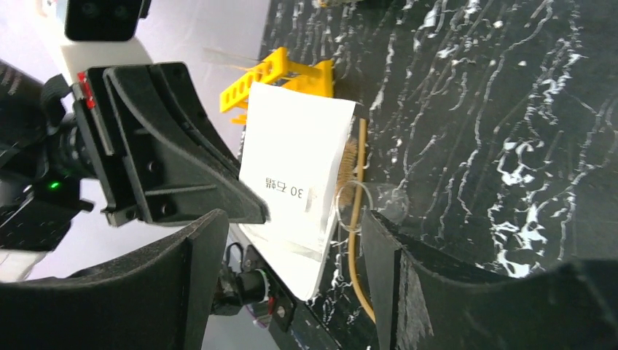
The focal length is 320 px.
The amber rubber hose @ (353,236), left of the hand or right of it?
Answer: right
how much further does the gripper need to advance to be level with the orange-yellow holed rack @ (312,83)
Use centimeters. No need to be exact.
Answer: 36
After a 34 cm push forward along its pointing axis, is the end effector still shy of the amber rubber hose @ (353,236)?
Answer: no
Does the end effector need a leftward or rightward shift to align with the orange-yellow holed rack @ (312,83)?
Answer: right
